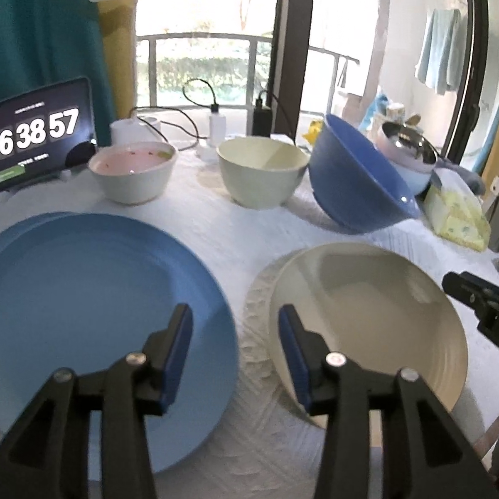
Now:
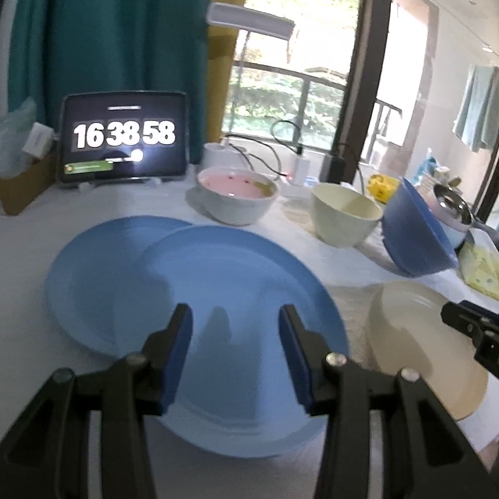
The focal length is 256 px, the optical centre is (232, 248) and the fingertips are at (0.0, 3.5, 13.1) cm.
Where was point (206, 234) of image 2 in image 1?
[70, 224]
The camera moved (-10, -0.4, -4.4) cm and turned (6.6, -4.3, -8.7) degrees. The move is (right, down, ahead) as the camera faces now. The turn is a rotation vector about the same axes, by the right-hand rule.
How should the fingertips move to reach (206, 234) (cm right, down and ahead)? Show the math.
Same point in image 1: (70, 224)
Lens distortion: too large to triangulate
Estimated depth: about 22.6 cm
Right of the camera = (x - centre x) * depth / focal length = (206 - 232) * 22.6 / 256 = -2.3 cm
Down from the camera = (y - centre y) * depth / focal length = (234 - 248) * 22.6 / 256 = -1.2 cm
Offset = (right, down, depth) - fingertips = (-2.3, -1.2, 22.6) - (0.0, 3.5, 13.1) = (-2.3, -4.7, 9.5) cm
Between the fingers? no
